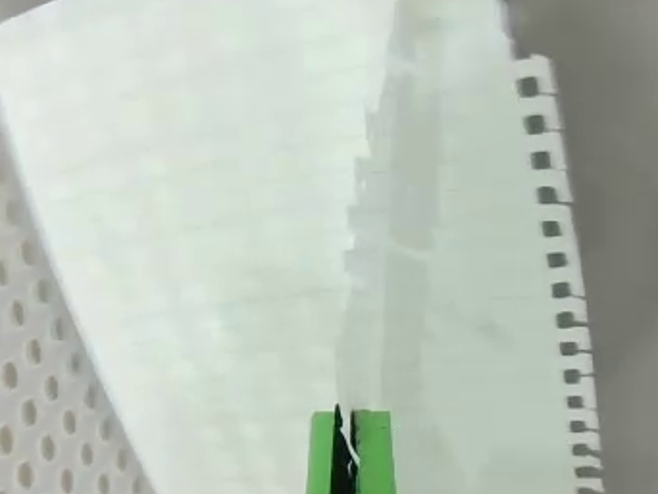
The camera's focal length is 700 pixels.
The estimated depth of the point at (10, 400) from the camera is 170 millimeters.
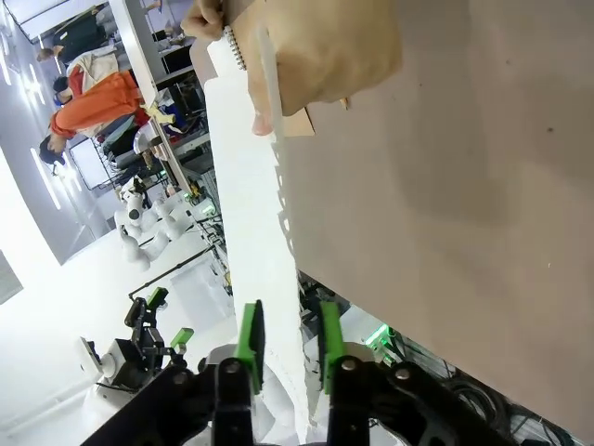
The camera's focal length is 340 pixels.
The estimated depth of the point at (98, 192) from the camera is 4506 millimeters.
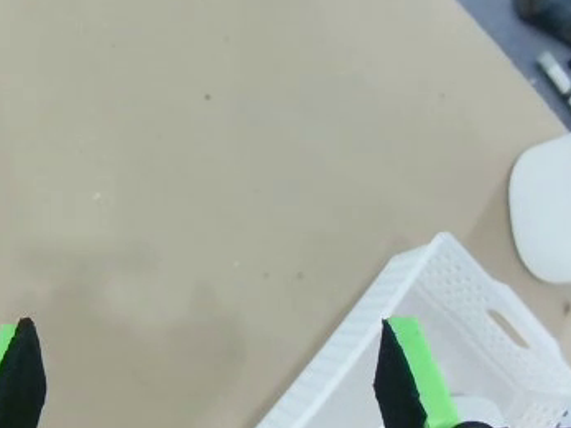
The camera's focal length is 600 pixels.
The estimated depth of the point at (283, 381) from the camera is 437 millimeters.
